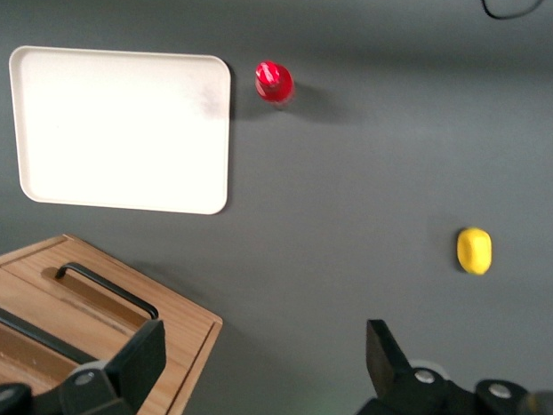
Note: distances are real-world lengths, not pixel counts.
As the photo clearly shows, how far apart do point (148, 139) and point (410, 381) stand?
0.599 metres

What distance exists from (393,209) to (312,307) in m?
0.237

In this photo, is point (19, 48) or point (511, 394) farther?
point (19, 48)

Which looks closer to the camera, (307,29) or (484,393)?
(484,393)

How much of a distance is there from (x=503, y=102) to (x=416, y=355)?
482 millimetres

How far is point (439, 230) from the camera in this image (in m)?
0.603

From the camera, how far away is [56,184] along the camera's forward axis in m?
0.631

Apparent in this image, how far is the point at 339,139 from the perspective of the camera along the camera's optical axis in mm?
584

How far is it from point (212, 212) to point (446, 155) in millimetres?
419

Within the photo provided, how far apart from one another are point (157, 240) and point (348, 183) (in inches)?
14.34

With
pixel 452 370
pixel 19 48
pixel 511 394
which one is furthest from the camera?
pixel 452 370

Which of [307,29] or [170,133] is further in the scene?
[170,133]

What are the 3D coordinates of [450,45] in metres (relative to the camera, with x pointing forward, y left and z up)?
(0.546, -0.282, 0.263)

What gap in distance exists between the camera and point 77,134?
611mm

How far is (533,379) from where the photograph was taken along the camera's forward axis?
647 mm

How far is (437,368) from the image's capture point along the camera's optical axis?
65.4cm

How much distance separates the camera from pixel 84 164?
0.620 metres

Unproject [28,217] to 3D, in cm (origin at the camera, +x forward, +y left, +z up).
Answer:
(64.6, 46.5, -1.9)

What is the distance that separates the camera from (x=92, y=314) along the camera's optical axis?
492 mm

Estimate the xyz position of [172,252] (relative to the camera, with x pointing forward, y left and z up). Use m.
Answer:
(0.642, 0.195, -0.085)

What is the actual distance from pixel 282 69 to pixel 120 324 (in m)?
0.427

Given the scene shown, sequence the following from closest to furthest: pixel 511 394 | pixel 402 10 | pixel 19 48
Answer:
pixel 511 394 → pixel 402 10 → pixel 19 48

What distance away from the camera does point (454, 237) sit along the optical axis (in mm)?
604
